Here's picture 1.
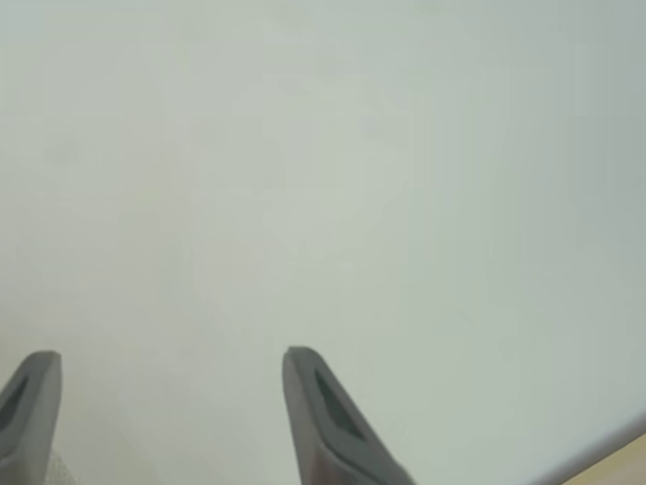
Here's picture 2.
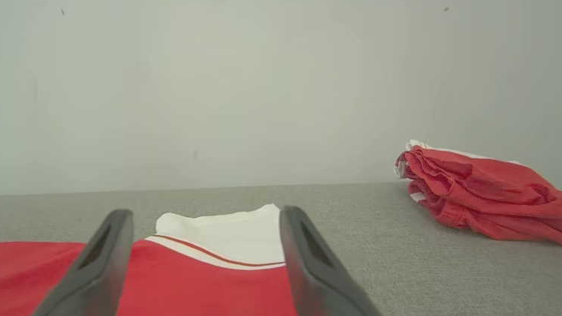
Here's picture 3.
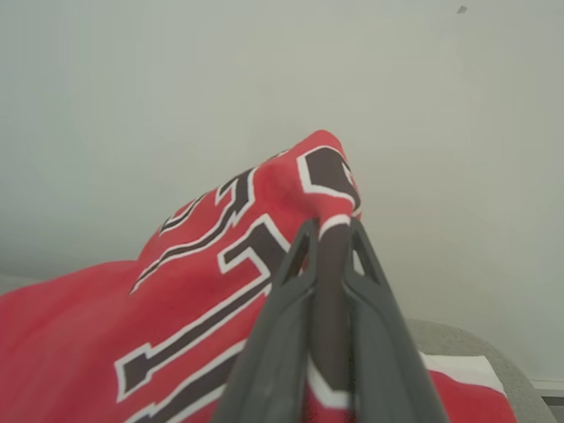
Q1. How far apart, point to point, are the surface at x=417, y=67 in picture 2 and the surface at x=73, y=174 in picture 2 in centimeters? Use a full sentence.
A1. The surface at x=73, y=174 in picture 2 lies at a distance from the surface at x=417, y=67 in picture 2 of about 62 cm.

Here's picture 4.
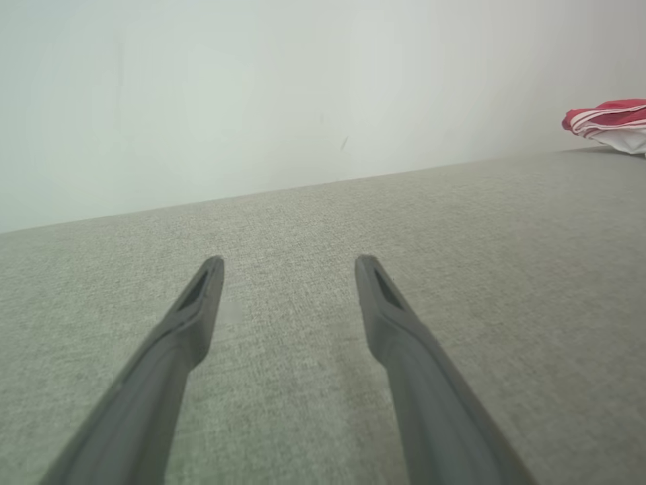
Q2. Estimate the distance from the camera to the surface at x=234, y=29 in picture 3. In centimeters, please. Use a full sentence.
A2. The surface at x=234, y=29 in picture 3 has a depth from the camera of 27 cm.

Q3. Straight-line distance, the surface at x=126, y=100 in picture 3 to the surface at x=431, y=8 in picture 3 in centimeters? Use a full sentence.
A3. The Euclidean distance from the surface at x=126, y=100 in picture 3 to the surface at x=431, y=8 in picture 3 measures 24 cm.

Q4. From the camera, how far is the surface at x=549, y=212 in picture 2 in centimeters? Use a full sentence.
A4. Measured from the camera, the surface at x=549, y=212 in picture 2 is 35 cm away.

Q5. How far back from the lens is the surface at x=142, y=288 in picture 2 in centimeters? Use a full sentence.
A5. The surface at x=142, y=288 in picture 2 lies at roughly 26 cm from the camera.

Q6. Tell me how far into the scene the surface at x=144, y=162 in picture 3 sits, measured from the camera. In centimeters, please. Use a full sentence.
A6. The photo places the surface at x=144, y=162 in picture 3 at a depth of 34 cm.

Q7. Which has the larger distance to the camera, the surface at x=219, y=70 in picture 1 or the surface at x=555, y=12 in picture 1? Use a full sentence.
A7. Between the surface at x=555, y=12 in picture 1 and the surface at x=219, y=70 in picture 1, the one that lies farther from the camera is the surface at x=555, y=12 in picture 1.

